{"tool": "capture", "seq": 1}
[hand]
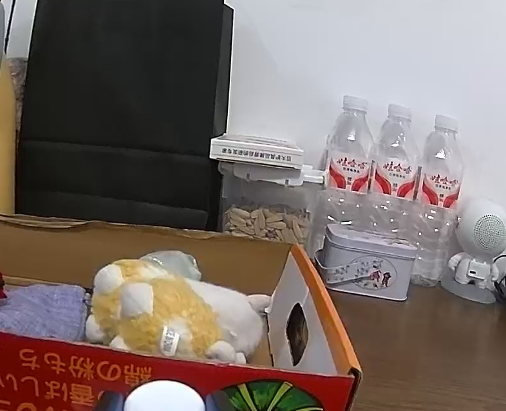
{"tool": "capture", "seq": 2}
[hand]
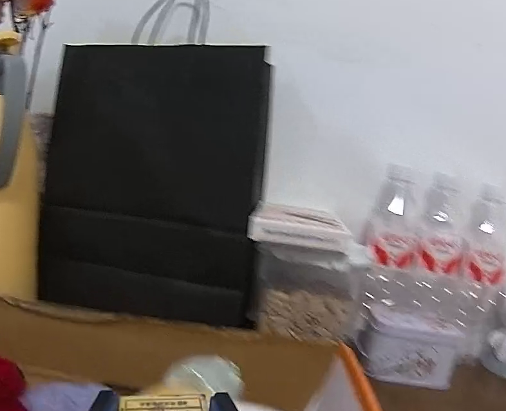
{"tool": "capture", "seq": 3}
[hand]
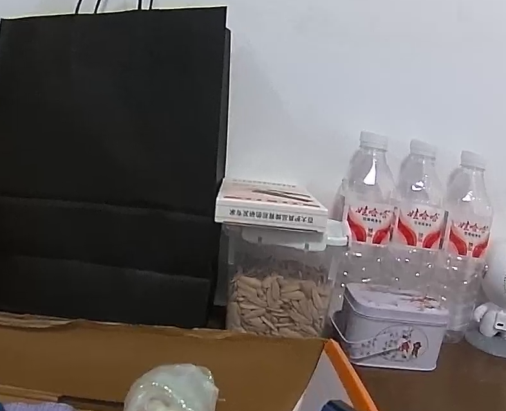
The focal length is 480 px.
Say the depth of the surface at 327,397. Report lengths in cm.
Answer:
28.8 centimeters
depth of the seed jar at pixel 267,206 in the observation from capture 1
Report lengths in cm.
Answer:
54.3 centimeters
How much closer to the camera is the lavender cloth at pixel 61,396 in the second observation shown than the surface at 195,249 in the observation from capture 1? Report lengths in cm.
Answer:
10.6 centimeters
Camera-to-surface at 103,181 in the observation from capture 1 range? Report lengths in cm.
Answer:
56.2 centimeters
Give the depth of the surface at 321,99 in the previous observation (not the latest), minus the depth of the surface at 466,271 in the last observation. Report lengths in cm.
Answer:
8.1 centimeters
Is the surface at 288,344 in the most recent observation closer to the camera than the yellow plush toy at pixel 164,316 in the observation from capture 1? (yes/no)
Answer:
No
